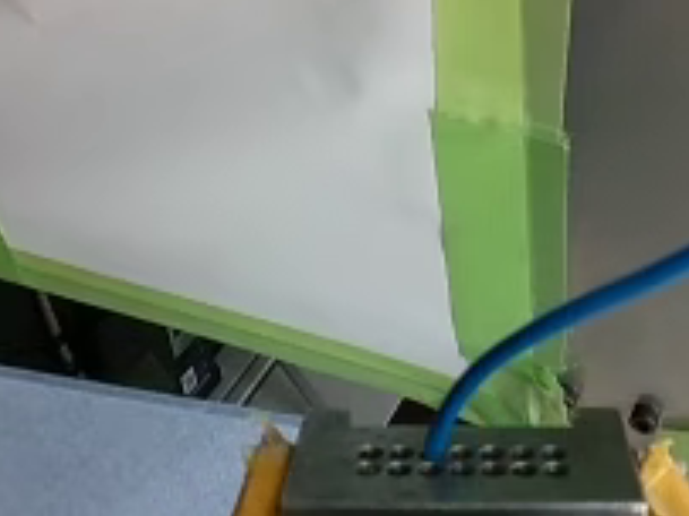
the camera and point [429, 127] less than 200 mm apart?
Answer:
No.
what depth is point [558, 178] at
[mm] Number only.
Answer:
306
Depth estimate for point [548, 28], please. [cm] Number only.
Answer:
27.4
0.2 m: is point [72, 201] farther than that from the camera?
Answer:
Yes.
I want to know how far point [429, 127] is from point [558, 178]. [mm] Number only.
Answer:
43
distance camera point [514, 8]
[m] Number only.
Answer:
0.277
